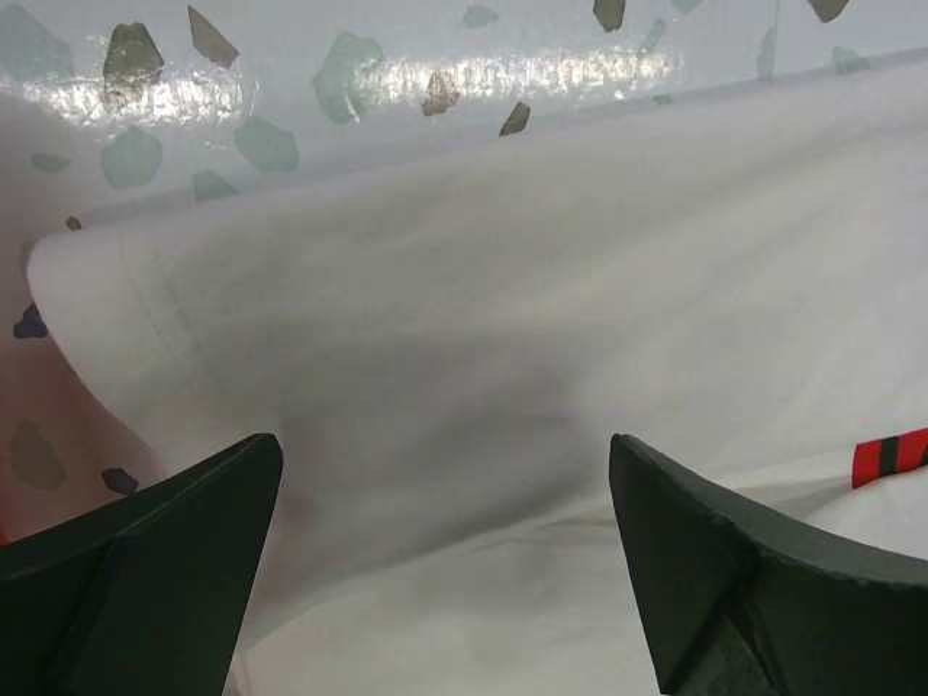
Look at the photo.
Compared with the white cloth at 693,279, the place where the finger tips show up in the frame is lower.
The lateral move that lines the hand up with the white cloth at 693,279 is 7.2cm to the right.
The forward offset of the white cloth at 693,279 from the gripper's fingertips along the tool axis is 4.4cm.
